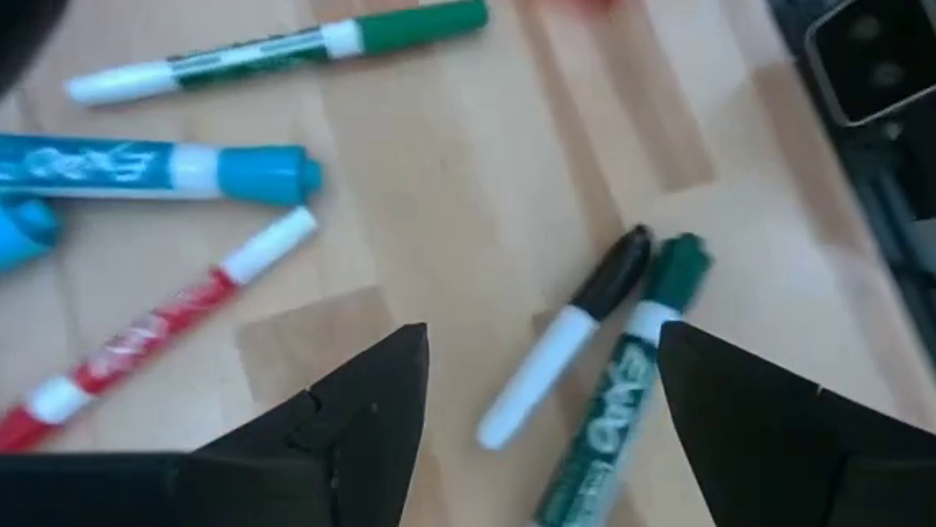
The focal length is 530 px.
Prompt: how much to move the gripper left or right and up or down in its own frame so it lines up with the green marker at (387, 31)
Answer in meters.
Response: left by 0.049 and up by 0.066

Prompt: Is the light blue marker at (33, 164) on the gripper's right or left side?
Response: left

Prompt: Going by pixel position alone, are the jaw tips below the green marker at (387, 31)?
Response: yes

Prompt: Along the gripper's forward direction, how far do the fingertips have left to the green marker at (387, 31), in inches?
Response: 3.9

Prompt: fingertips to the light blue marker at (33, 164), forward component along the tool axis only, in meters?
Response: 0.050

